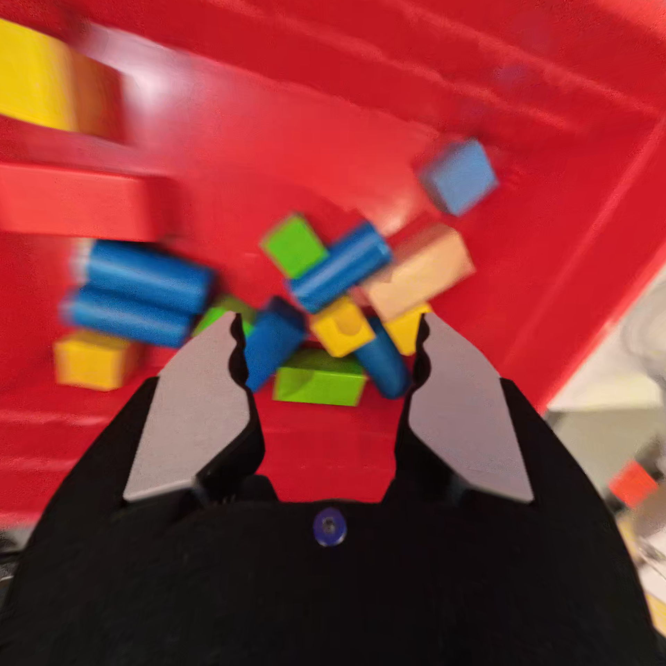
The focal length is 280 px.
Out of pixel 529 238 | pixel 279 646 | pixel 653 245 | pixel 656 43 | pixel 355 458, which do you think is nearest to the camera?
pixel 279 646

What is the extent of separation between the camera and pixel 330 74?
0.406 ft

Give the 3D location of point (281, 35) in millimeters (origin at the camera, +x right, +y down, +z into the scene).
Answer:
(-19, -111, 105)

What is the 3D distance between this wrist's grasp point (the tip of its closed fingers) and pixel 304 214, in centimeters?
6.9

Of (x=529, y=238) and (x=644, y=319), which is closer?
(x=529, y=238)

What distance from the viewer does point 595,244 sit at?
117 millimetres

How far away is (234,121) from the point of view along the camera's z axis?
0.144 metres

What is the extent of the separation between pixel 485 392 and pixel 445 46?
0.370 feet

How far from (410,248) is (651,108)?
0.101m

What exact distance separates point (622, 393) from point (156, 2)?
0.456 m

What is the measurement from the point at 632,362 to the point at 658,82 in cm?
28.4

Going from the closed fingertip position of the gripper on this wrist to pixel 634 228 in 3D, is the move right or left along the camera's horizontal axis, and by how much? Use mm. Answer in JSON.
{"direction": "right", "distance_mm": 115}

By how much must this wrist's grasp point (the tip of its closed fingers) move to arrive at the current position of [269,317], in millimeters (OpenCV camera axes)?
(-37, 1, 21)

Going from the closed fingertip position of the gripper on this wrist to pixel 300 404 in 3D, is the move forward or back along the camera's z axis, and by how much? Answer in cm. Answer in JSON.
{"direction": "forward", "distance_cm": 6.4}

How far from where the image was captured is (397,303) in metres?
0.170

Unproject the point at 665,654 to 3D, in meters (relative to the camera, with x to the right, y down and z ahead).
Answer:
(0.936, 0.904, 0.785)

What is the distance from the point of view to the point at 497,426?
0.072 meters

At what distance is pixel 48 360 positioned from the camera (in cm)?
18.1

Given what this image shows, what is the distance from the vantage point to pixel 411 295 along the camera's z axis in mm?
168

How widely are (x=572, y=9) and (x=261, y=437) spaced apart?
135 mm

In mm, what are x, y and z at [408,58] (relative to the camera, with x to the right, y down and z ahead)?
(28, -101, 102)

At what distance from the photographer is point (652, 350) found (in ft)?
0.853

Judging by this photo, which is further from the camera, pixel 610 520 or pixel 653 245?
pixel 653 245

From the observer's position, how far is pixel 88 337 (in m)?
0.165

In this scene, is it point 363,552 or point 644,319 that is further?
point 644,319

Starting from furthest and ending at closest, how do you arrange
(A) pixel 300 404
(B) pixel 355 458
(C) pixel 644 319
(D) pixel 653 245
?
(C) pixel 644 319, (A) pixel 300 404, (B) pixel 355 458, (D) pixel 653 245

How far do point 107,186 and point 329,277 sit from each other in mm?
110
